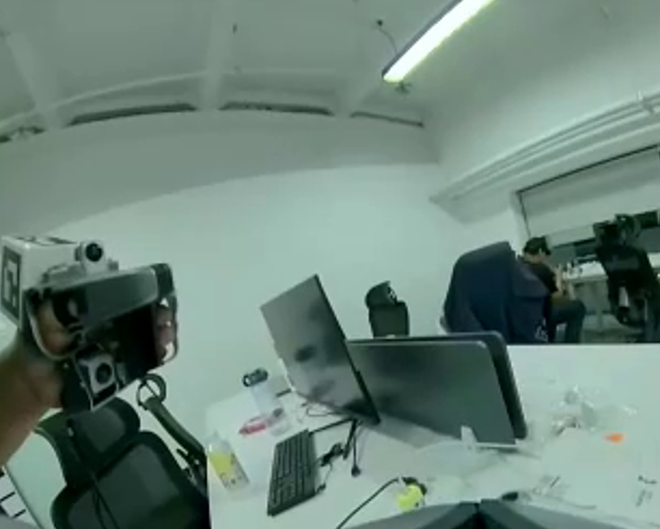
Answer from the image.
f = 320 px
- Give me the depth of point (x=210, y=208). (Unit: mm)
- Around 3278 millimetres.
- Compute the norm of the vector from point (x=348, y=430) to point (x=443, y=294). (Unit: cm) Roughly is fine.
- Around 317 centimetres.
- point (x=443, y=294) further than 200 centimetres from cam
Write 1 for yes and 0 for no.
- 1
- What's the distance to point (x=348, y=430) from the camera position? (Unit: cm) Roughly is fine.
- Around 97 centimetres.
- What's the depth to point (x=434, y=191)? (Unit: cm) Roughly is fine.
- Around 426 centimetres.
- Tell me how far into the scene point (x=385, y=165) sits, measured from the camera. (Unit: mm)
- Around 4108 millimetres.
